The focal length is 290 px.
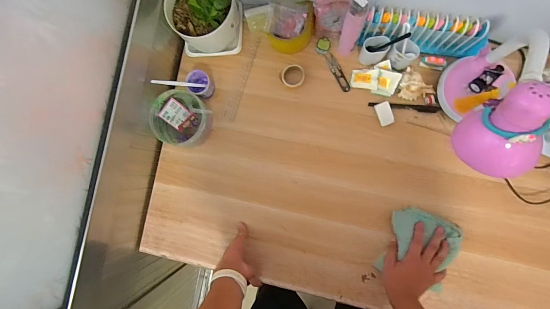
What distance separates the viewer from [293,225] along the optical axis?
24.65 inches

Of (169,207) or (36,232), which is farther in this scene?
(169,207)

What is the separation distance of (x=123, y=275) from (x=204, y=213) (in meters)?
0.211

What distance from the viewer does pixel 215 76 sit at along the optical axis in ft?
2.185

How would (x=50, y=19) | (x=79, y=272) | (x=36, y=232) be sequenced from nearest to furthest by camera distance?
(x=50, y=19) < (x=36, y=232) < (x=79, y=272)

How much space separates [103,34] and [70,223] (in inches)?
11.83

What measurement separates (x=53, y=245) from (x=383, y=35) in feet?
2.251

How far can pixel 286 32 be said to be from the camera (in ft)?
2.012

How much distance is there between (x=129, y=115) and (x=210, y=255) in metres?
0.341

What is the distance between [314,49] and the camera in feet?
2.086

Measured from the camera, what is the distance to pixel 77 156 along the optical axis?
17.56 inches

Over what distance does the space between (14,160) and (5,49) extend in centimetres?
12.7

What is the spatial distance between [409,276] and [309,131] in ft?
1.113

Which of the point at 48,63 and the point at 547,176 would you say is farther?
the point at 547,176

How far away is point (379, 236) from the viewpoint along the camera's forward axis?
0.618 m

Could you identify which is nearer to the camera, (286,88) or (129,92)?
(129,92)

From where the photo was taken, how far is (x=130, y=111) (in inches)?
21.24

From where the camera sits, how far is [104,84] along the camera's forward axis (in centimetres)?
46.7

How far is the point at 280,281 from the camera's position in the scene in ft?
2.031

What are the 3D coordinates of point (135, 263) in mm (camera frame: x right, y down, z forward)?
(-316, 246, 652)

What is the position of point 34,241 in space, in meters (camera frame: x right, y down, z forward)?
(-0.335, 0.121, 0.401)

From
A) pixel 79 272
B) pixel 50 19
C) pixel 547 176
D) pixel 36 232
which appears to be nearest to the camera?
pixel 50 19

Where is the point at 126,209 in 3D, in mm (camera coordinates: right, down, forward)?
(-302, 112, 588)
